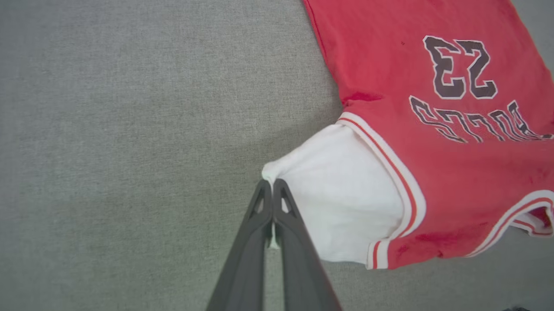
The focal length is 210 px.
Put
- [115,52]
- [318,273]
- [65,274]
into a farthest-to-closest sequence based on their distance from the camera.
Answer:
[115,52]
[65,274]
[318,273]

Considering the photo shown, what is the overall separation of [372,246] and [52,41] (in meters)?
0.335

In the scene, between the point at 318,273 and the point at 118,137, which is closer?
the point at 318,273

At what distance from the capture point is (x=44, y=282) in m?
0.146

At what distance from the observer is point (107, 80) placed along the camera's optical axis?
18.2 centimetres

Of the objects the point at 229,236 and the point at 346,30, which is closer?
the point at 229,236

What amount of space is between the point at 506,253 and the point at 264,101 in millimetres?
270

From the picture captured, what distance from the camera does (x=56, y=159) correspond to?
16.2cm

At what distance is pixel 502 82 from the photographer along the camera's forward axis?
23.0cm

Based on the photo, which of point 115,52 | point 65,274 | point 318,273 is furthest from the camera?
point 115,52

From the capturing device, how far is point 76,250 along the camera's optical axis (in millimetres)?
151

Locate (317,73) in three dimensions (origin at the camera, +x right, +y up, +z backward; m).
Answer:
(0.039, 0.072, -0.201)

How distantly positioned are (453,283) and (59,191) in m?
0.337

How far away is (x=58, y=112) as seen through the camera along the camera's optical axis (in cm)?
17.2

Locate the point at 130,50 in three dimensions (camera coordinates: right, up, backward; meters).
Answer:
(-0.134, 0.092, -0.192)

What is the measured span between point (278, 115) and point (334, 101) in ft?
0.178

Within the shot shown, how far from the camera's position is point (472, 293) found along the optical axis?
0.179 meters

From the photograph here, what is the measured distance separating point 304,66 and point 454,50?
0.177 m

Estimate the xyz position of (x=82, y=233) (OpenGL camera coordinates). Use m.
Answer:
(-0.146, -0.063, -0.153)

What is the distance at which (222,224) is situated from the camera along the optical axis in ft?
0.543

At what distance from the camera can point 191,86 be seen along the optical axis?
0.185 metres

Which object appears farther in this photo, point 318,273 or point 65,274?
point 65,274

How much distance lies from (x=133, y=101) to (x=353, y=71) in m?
0.198
